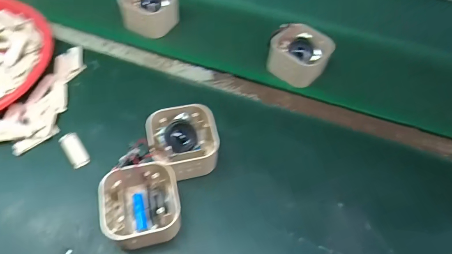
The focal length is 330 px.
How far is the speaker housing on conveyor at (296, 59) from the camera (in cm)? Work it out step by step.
Edges: (270, 39), (325, 69)
Actual span ~ 11.0 cm
Apparent span = sqrt((325 - 270)**2 + (69 - 39)**2) = 63 px
Depth = focal length * actual span / apparent span = 330 * 11.0 / 63 = 57.6 cm
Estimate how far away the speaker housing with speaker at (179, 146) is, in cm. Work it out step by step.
Edges: (182, 105), (182, 180)
Actual span ~ 10.6 cm
Apparent span = 180 - 105 = 75 px
Depth = focal length * actual span / apparent span = 330 * 10.6 / 75 = 46.6 cm
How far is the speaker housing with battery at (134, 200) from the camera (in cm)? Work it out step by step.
Edges: (139, 163), (139, 248)
Actual span ~ 10.6 cm
Apparent span = 248 - 163 = 85 px
Depth = focal length * actual span / apparent span = 330 * 10.6 / 85 = 41.2 cm
